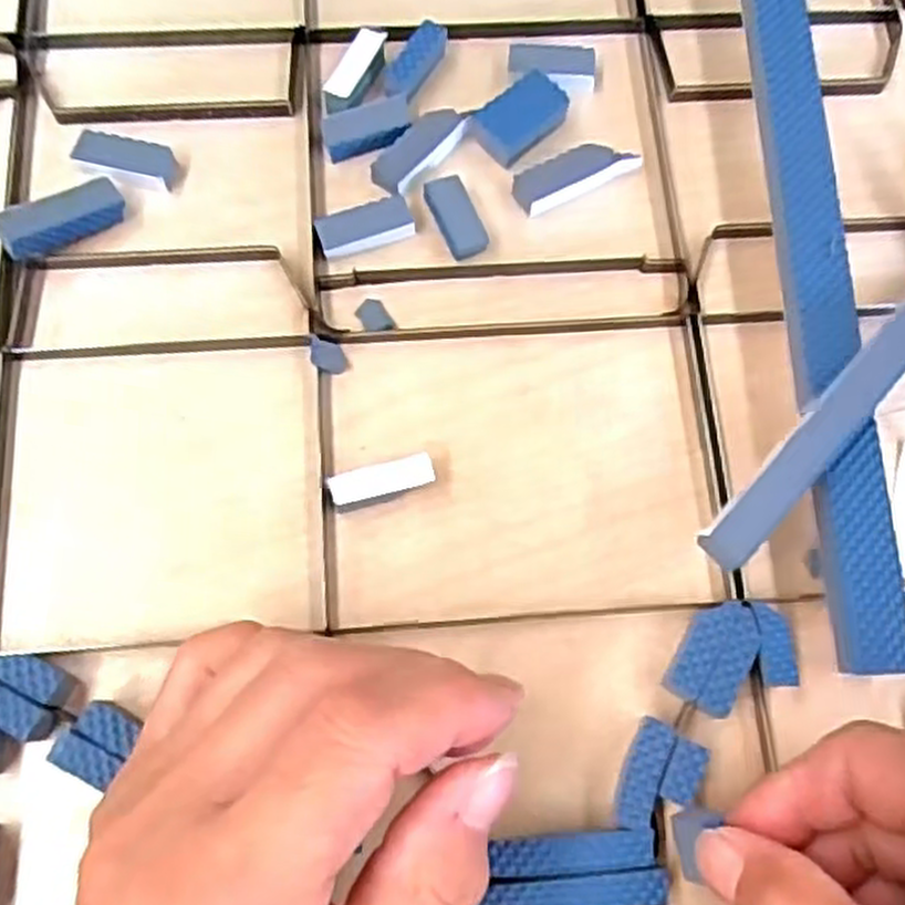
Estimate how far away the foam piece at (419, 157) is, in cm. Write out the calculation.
Endpoints: (380, 187), (459, 113)
True span ≈ 3.5 cm
Span in pixels = √((459 - 380)² + (187 - 113)²) = 108 px
Focal length ≈ 880 px
Depth = focal length × true span / span in pixels = 880 × 3.5 / 108 = 28.5 cm
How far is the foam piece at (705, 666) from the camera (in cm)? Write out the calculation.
Endpoints: (747, 604), (695, 706)
True span ≈ 3.1 cm
Span in pixels = √((747 - 695)² + (706 - 604)²) = 114 px
Depth = focal length × true span / span in pixels = 880 × 3.1 / 114 = 23.9 cm
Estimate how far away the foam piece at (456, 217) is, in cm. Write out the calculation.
Endpoints: (437, 178), (475, 256)
True span ≈ 2.7 cm
Span in pixels = √((475 - 437)² + (256 - 178)²) = 87 px
Depth = focal length × true span / span in pixels = 880 × 2.7 / 87 = 27.3 cm
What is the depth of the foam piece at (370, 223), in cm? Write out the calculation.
Endpoints: (319, 241), (411, 212)
True span ≈ 3.0 cm
Span in pixels = √((411 - 319)² + (241 - 212)²) = 96 px
Depth = focal length × true span / span in pixels = 880 × 3.0 / 96 = 27.5 cm
